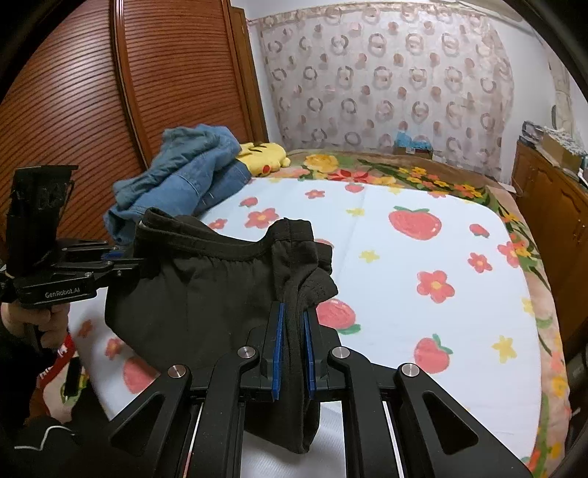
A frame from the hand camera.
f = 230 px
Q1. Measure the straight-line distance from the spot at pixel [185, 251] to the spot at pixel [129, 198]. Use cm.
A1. 22.0 cm

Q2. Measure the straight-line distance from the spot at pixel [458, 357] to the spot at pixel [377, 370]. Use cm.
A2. 14.1 cm

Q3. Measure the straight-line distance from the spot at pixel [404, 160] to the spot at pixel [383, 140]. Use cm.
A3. 74.6 cm

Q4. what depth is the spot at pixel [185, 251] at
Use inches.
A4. 6.8 in

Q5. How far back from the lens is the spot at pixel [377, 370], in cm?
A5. 6.8 cm

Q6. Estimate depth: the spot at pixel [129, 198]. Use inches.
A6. 11.2 in

